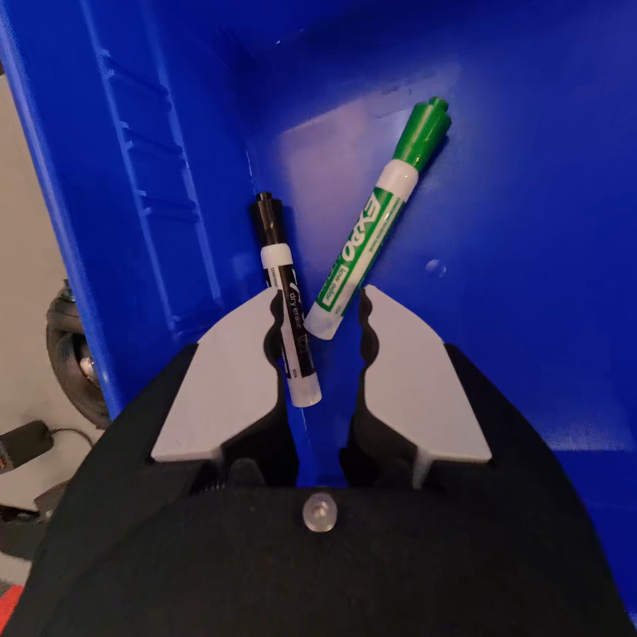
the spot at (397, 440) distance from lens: 0.07 metres
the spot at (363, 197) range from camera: 0.15 metres
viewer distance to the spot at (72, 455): 0.41 metres
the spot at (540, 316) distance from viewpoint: 0.14 metres
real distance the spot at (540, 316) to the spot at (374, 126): 0.12 metres
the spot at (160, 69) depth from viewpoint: 0.12 metres
